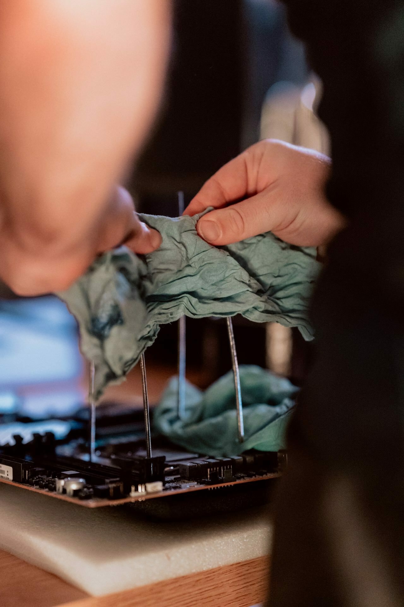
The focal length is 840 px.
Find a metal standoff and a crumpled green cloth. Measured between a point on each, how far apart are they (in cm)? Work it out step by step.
Metal standoff: at (236, 380), depth ~ 60.1 cm
Crumpled green cloth: at (185, 289), depth ~ 51.3 cm
Gap in the image plane ~ 7.3 cm
Depth gap = 60.1 - 51.3 = 8.8 cm
Distance = sqrt(gap in the image plane**2 + depth gap**2) = sqrt(7.3**2 + 8.8**2) = 11.4 cm
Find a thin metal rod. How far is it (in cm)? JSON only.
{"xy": [182, 343], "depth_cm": 69.2}
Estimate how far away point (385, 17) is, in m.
0.445
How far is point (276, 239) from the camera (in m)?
0.551
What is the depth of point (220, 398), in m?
0.714
